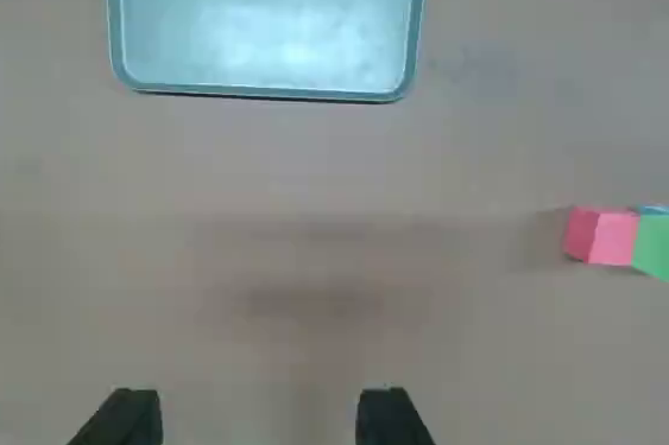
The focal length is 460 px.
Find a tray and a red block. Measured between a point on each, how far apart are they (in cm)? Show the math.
Tray: pixel (264, 31), depth ≈ 52.2 cm
Red block: pixel (601, 236), depth ≈ 51.6 cm
Gap across the image ≈ 44.9 cm
Depth gap = 52.2 - 51.6 = 0.6 cm
Straight-line distance = √(gap across the image² + depth gap²) = √(44.9² + 0.6²) = 44.9 cm
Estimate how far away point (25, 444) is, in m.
0.688
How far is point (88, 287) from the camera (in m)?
0.615
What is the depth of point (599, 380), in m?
0.627
